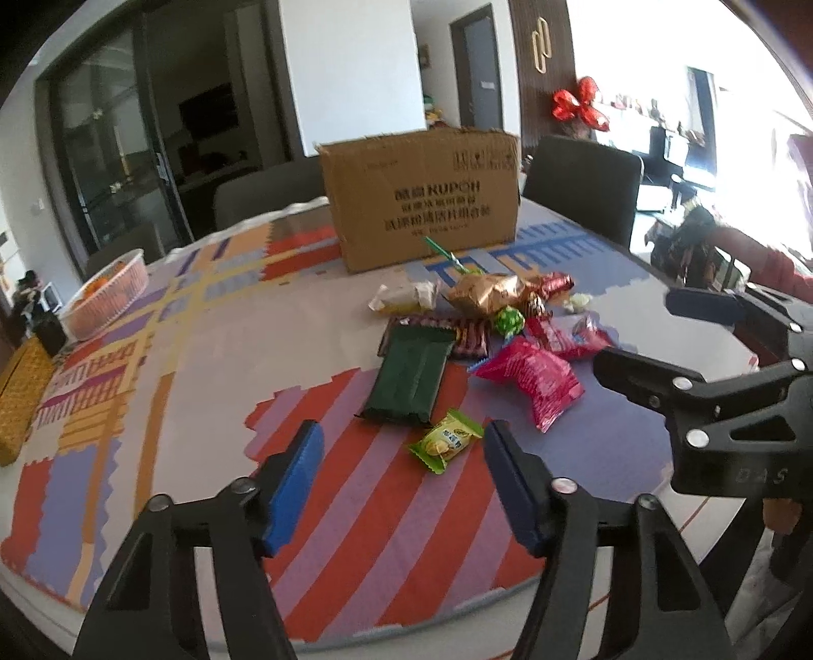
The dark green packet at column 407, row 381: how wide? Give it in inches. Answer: Around 1.8 in across.
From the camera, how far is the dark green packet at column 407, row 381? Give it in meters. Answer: About 0.217 m.
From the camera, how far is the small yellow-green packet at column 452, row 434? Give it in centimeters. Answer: Its depth is about 18.0 cm.
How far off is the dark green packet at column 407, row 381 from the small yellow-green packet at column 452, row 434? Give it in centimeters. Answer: roughly 5.4 cm
